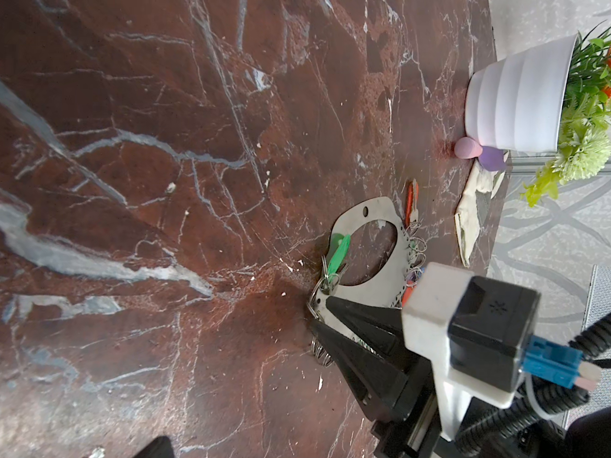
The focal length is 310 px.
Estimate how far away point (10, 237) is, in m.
0.11
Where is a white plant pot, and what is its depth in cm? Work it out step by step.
Pixel: (517, 91)
Edge pixels: (470, 80), (563, 96)
Apparent size = sqrt((563 - 470)^2 + (96 - 80)^2) = 94 px
Real size ≈ 11.9 cm
Distance from the camera = focal length * real size / apparent size = 310 * 11.9 / 94 = 39.2 cm
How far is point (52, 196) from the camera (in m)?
0.12
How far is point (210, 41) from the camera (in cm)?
15.1
